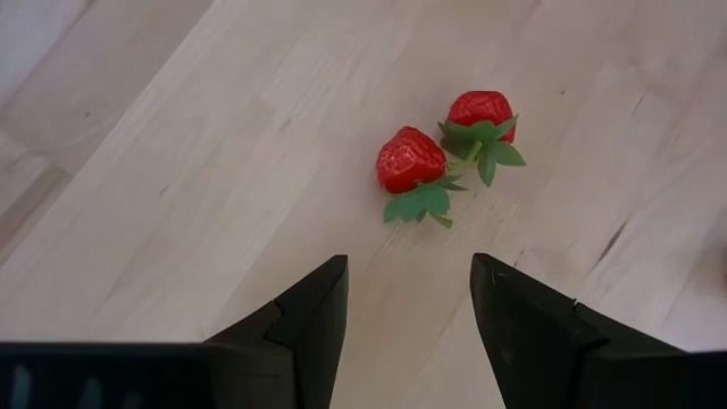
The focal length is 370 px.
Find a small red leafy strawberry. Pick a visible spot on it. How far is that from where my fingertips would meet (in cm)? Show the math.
Where the fingertips would meet: at (400, 273), depth ≈ 11.0 cm
Small red leafy strawberry: at (478, 128), depth ≈ 15.4 cm
Ahead = object depth - fingertip depth = 15.4 - 11.0 = 4.4 cm
Right of the fingertips ≈ 3.7 cm
Down from the fingertips ≈ -5.3 cm
Distance = √(ahead² + right² + down²) = √(4.4² + 3.7² + (-5.3)²) = 7.8 cm
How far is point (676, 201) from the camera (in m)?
0.190
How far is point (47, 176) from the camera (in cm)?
16.7
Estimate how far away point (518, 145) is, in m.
0.186
